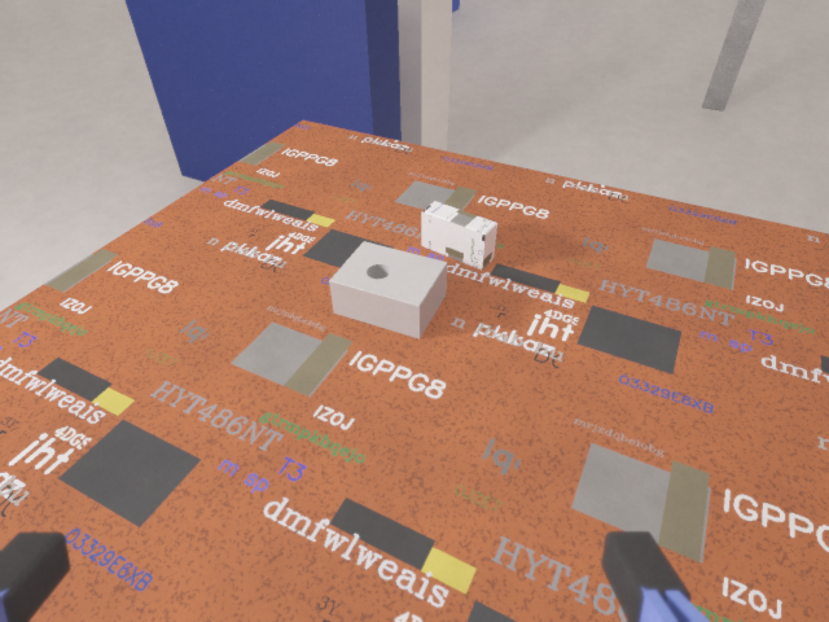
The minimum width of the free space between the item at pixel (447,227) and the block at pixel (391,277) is 36 mm.
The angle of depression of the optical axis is 42 degrees.
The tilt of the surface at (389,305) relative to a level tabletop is 89 degrees.
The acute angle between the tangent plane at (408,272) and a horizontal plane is 0 degrees.
